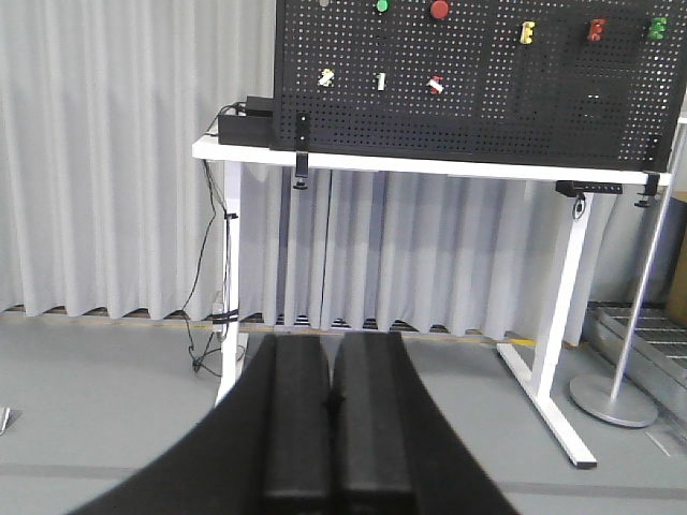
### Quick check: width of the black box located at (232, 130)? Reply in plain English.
The black box located at (232, 130) measures 2.7 inches across.

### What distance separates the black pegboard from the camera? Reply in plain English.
The black pegboard is at a depth of 49.6 inches.

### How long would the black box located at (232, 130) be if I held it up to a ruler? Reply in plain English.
In the real world, the longest dimension of the black box located at (232, 130) is about 5.0 inches.

